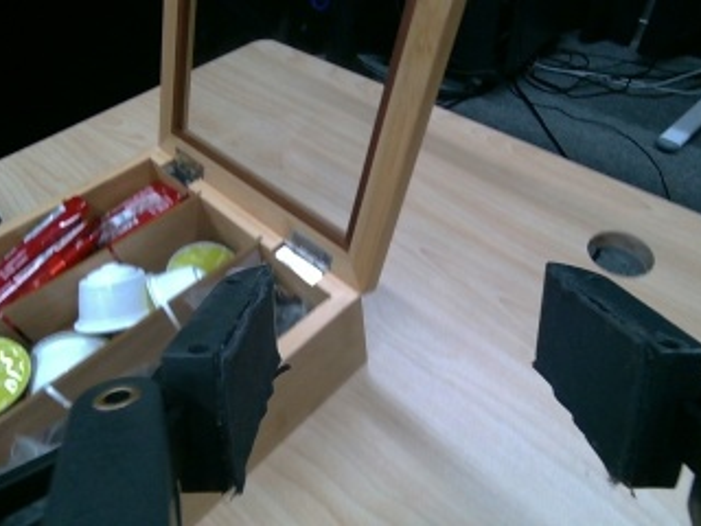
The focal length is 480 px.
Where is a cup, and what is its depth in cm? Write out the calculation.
Location: (115, 305)
Edge pixels: (79, 298), (147, 298)
Apparent size = 147 - 79 = 68 px
Real size ~ 3.9 cm
Distance = focal length * real size / apparent size = 480 * 3.9 / 68 = 27.5 cm
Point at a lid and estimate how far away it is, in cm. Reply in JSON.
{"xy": [312, 132], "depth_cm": 29.3}
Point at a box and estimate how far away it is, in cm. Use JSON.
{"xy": [250, 123], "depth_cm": 32.2}
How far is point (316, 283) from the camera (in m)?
0.278
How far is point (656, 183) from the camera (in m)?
1.379
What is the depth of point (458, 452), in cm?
28.1
